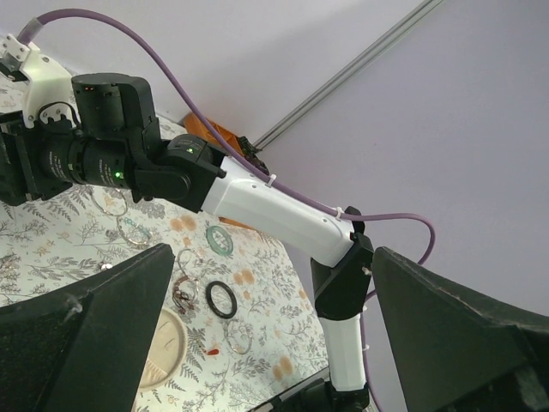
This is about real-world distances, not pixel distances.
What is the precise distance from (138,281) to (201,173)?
0.786 feet

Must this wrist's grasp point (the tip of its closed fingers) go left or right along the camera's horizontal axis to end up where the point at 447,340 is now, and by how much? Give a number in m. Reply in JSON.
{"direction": "right", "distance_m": 0.048}

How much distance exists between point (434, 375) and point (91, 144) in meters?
0.368

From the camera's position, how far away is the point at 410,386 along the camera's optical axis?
0.356 ft

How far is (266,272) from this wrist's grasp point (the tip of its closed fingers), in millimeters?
700

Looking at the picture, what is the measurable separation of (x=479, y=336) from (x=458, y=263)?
86.4cm

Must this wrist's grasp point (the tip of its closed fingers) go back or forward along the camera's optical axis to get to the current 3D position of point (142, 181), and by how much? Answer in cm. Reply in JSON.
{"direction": "forward", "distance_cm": 19.2}

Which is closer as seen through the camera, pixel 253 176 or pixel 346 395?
pixel 253 176

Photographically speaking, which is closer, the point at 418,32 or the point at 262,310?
the point at 262,310

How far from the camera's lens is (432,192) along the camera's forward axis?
882 millimetres

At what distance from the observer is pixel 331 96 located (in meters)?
1.087

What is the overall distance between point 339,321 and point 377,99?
2.514 ft

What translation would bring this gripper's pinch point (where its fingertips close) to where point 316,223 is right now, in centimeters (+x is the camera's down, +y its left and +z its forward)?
(-0.4, -5.0, 23.5)

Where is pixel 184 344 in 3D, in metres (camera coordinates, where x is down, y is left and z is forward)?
(0.172, 0.118, 0.427)

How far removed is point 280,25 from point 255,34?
0.220 feet

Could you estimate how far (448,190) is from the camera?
0.863 metres

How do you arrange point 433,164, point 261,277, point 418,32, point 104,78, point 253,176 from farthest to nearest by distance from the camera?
1. point 418,32
2. point 433,164
3. point 261,277
4. point 253,176
5. point 104,78

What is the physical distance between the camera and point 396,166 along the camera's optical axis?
943mm

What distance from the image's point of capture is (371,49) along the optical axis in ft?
3.332

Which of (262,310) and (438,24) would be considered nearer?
(262,310)

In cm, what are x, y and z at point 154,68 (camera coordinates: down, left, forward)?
(-33.4, 28.5, 77.7)

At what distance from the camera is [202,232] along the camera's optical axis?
719 millimetres

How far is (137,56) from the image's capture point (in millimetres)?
735

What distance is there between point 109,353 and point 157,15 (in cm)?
75.6

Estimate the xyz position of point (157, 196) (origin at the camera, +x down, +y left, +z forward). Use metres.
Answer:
(-0.014, 0.125, 0.350)

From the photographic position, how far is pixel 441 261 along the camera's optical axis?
0.846 metres

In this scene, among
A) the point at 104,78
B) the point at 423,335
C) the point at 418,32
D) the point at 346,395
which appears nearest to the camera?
the point at 423,335
